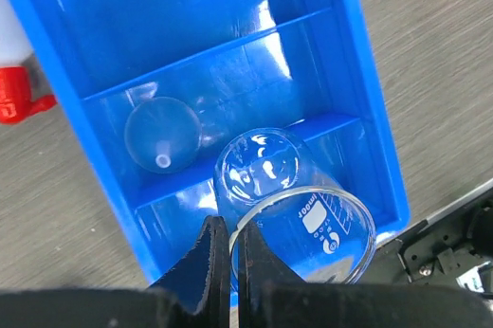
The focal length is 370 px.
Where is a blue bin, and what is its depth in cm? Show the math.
Pixel: (251, 36)
Edges: (67, 116), (370, 54)
Apparent size = sqrt((370 - 67)^2 + (116 - 54)^2) = 309 px
Actual size: about 19.7 cm
Distance = focal length * actual size / apparent size = 370 * 19.7 / 309 = 23.6 cm
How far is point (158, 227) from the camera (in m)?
0.332
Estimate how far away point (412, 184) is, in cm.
37.8
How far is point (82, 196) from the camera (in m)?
0.320
